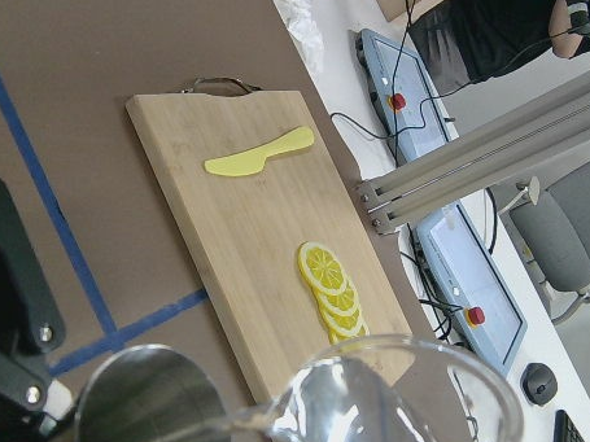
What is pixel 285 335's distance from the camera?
514 mm

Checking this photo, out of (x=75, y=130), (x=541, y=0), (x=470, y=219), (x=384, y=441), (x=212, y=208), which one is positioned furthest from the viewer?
(x=541, y=0)

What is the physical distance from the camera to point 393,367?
23.3 centimetres

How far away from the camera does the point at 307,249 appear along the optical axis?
0.574 meters

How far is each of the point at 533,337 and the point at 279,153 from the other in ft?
2.796

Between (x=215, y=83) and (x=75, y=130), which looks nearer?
(x=75, y=130)

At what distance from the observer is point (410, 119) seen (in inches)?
43.18

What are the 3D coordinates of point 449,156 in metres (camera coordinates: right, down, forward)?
(0.167, -0.070, 0.637)

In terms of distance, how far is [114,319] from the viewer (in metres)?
0.425

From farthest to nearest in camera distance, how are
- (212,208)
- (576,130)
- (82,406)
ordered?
(576,130) → (212,208) → (82,406)

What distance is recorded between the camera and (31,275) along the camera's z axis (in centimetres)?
21.3

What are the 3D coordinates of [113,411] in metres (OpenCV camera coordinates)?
(-0.053, 0.056, 0.183)

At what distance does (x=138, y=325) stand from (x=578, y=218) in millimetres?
2103

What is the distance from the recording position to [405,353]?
0.239m

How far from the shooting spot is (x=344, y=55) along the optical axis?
106.4 centimetres

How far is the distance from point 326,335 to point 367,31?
74.2 centimetres

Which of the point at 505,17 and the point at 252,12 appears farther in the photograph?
the point at 505,17

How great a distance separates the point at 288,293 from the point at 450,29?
124.1 centimetres

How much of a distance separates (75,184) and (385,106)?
0.707 m

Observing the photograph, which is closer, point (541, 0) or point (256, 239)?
point (256, 239)

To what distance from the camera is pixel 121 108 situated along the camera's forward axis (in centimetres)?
50.2

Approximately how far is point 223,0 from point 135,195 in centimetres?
29.9

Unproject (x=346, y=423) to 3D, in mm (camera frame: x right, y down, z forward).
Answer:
(18, 69, 207)
